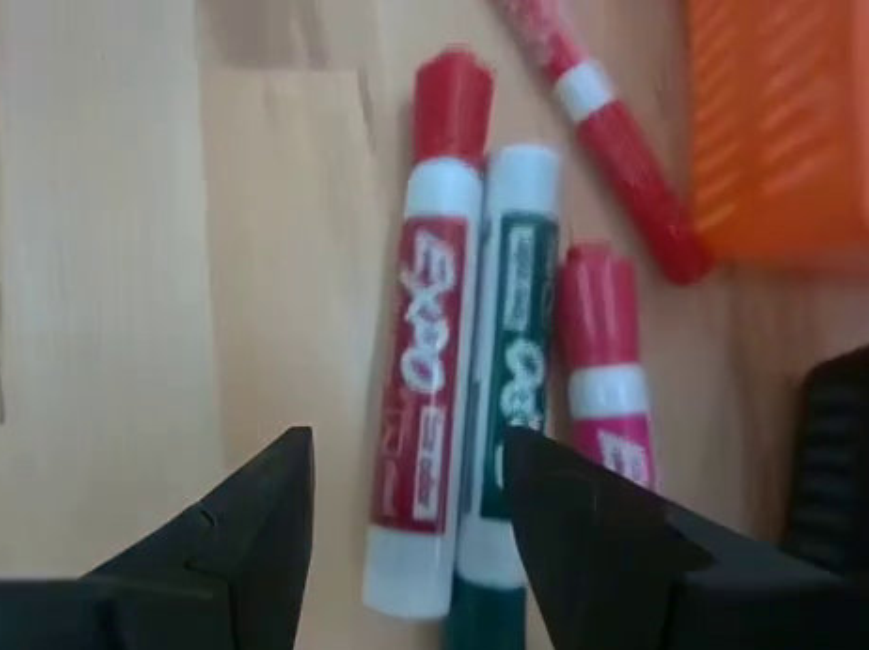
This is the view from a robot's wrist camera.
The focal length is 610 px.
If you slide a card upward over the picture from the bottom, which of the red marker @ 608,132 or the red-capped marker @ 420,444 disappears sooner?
The red-capped marker.
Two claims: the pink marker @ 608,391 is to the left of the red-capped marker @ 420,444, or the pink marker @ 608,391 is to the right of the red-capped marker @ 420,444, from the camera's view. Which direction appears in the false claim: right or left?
Left.
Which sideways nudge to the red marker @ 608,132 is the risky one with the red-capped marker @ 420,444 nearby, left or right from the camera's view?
Left.
